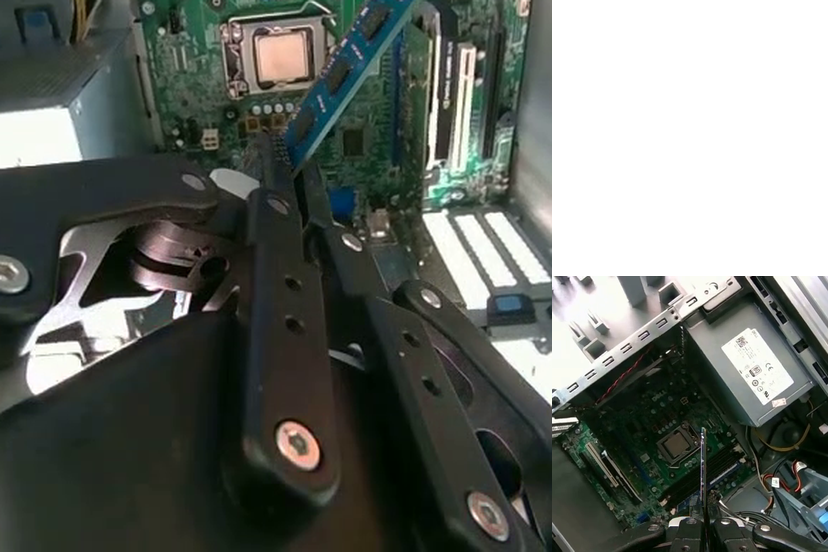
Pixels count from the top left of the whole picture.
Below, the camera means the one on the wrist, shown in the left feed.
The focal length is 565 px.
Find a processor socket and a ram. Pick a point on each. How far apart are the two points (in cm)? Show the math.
Processor socket: pixel (277, 57), depth ≈ 36.1 cm
Ram: pixel (372, 19), depth ≈ 15.9 cm
Difference across the image ≈ 4.5 cm
Depth difference = 36.1 - 15.9 = 20.2 cm
Total distance = sqrt(difference across the image^2 + depth difference^2) = sqrt(4.5^2 + 20.2^2) = 20.7 cm
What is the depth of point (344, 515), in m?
0.07
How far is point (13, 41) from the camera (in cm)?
37.5
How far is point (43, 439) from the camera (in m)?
0.06
